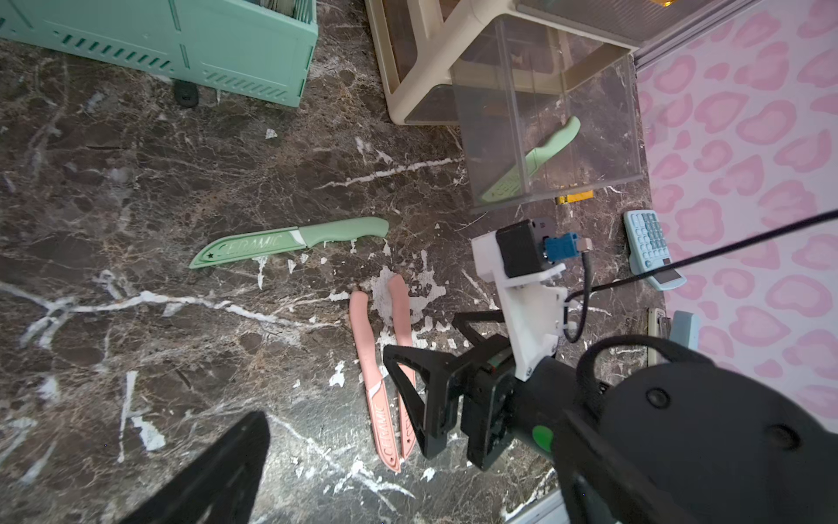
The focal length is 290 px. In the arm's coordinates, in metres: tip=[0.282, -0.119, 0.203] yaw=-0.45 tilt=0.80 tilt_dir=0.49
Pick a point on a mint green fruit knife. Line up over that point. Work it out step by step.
Mint green fruit knife: pixel (234, 248)
Where the gripper would land: (296, 354)
Gap right in the picture ≈ -0.053 m
Gap up in the picture ≈ 0.083 m
Picture right, in the arm's axes = (cos(yaw), sin(yaw)) = (cos(-0.45), sin(-0.45)) = (0.900, -0.435)
Picture up, in the arm's axes = (-sin(yaw), cos(yaw)) = (0.435, 0.900)
Move = gap right · picture right + gap up · picture up = -0.053 · (0.900, -0.435) + 0.083 · (0.435, 0.900) = (-0.012, 0.098) m
Goal = tip + move = (0.282, -0.119) + (-0.012, 0.098) = (0.270, -0.021) m
Distance to move = √((-0.012)² + 0.098²) = 0.099 m
Lined up to begin with (within 0.02 m)? 0.099 ≥ 0.02, so no
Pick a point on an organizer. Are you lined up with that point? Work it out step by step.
Organizer: pixel (231, 46)
Where the gripper would land: (296, 354)
Gap right in the picture ≈ -0.064 m
Gap up in the picture ≈ 0.208 m
Picture right, in the arm's axes = (cos(yaw), sin(yaw)) = (cos(-0.45), sin(-0.45)) = (0.900, -0.435)
Picture up, in the arm's axes = (-sin(yaw), cos(yaw)) = (0.435, 0.900)
Move = gap right · picture right + gap up · picture up = -0.064 · (0.900, -0.435) + 0.208 · (0.435, 0.900) = (0.033, 0.215) m
Goal = tip + move = (0.282, -0.119) + (0.033, 0.215) = (0.315, 0.096) m
Distance to move = √(0.033² + 0.215²) = 0.218 m
Lined up (within 0.02 m)? 0.218 ≥ 0.02, so no
